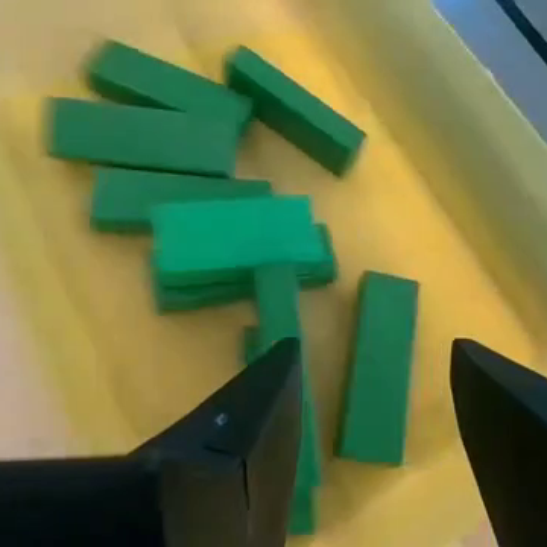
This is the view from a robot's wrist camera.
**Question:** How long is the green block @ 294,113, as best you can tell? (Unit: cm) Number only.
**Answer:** 7.3

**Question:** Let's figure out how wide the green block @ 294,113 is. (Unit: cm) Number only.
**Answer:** 2.3

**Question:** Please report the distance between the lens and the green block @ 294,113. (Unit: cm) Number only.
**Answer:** 22.5

